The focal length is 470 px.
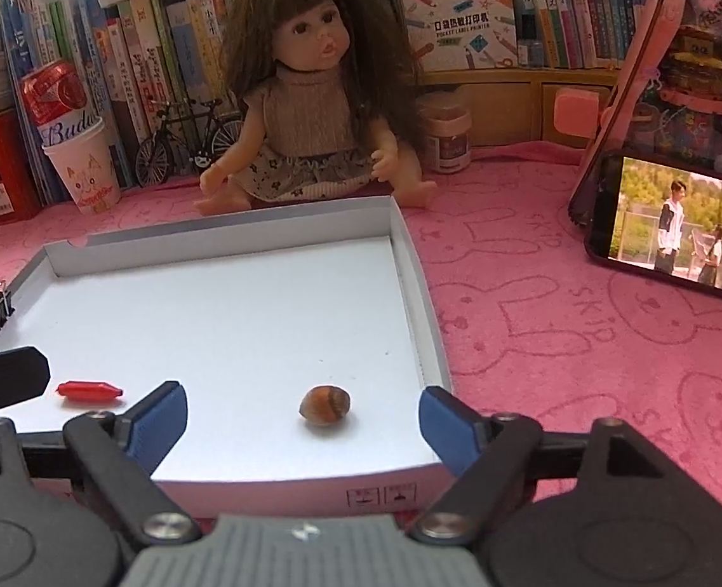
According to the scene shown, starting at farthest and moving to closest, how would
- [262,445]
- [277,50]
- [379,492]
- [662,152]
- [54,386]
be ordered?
[277,50]
[662,152]
[54,386]
[262,445]
[379,492]

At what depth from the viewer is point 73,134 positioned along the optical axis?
1.367ft

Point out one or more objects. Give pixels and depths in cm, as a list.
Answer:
- brown nut (326, 404): 21.4 cm

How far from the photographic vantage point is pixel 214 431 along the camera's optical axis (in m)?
0.22

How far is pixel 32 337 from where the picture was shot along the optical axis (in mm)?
289

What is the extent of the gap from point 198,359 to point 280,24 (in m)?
0.27

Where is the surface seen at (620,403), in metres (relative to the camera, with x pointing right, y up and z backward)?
(0.134, -0.056, -0.212)

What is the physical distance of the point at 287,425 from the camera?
0.730ft

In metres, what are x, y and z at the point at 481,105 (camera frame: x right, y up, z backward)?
(0.129, 0.194, -0.458)

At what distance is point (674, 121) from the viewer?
27.0 centimetres

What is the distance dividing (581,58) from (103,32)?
55.5cm

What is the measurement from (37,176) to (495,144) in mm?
572

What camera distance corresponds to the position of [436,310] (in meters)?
0.29

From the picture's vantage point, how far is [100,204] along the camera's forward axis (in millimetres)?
477

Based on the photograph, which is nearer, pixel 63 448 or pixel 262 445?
pixel 63 448

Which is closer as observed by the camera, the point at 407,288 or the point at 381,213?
the point at 407,288

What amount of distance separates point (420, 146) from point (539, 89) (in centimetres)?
15.7

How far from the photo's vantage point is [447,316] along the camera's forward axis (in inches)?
11.10
